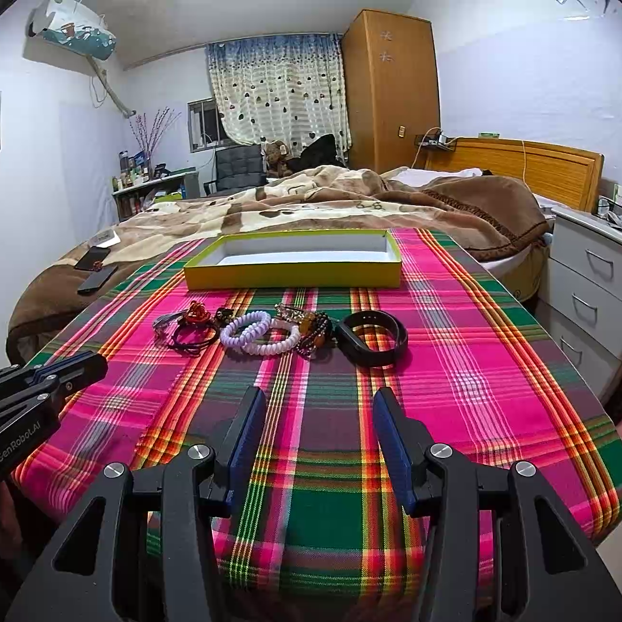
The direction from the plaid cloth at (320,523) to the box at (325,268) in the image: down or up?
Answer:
Up.
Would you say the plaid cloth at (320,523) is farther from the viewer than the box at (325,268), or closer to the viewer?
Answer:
Closer.
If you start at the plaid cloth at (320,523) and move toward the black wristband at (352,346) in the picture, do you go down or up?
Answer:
Up.
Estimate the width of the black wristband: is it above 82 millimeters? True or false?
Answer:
False.
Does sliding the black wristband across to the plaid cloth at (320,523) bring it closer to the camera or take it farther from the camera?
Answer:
Closer.
